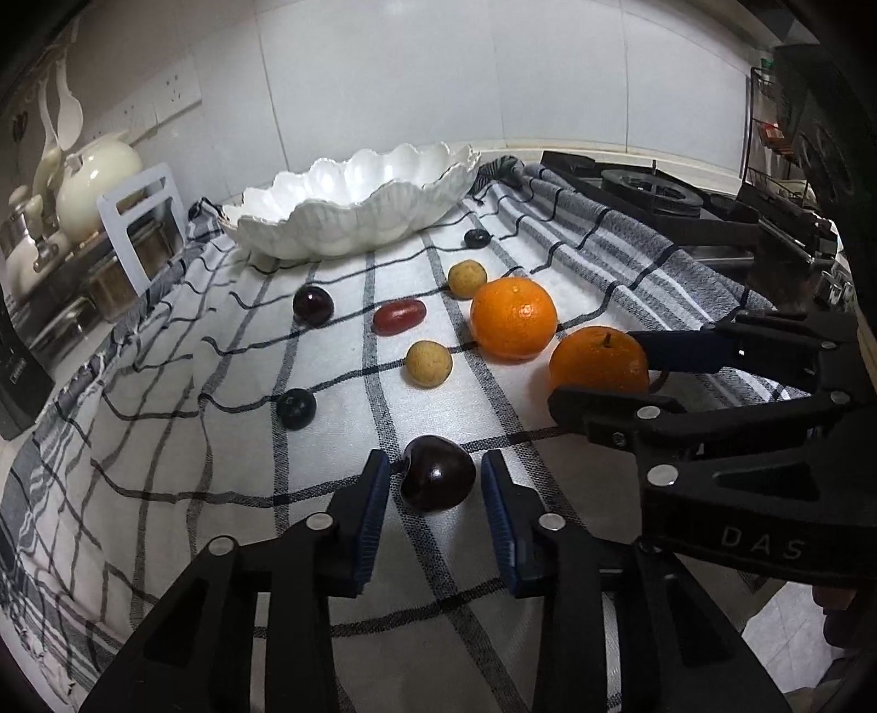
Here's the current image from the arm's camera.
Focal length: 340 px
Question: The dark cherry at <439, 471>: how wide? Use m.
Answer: around 0.025 m

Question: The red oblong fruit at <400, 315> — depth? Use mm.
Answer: around 196 mm

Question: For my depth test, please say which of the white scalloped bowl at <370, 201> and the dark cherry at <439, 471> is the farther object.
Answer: the white scalloped bowl

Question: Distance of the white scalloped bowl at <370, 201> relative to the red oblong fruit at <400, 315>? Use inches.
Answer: around 3.8 in

